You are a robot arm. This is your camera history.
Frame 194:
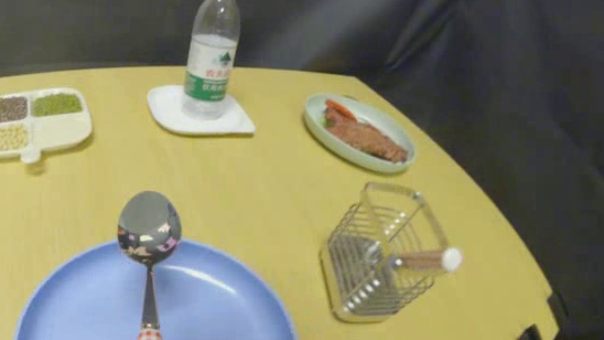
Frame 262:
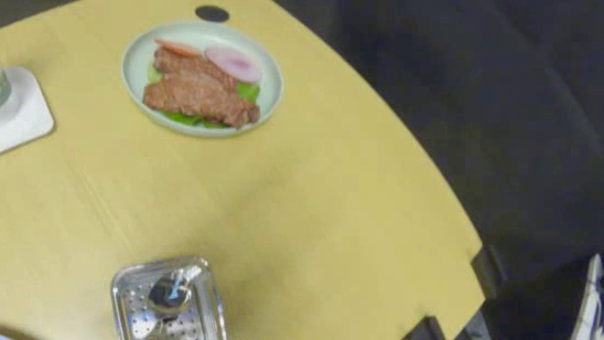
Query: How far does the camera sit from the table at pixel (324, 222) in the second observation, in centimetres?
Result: 42.5 centimeters
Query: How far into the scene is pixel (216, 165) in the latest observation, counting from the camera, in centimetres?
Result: 40.4 centimeters
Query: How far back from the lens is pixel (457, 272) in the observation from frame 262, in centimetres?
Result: 48.1 centimeters
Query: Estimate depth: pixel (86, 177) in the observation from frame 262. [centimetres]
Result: 33.3 centimeters
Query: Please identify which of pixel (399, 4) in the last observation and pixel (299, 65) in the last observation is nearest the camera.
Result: pixel (299, 65) in the last observation
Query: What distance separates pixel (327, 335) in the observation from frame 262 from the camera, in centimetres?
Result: 36.0 centimeters
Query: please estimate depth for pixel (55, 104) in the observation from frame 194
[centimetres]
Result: 40.0 centimeters
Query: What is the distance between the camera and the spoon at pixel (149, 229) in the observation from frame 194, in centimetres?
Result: 17.7 centimeters
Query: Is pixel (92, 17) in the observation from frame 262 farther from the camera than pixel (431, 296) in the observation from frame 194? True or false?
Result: true
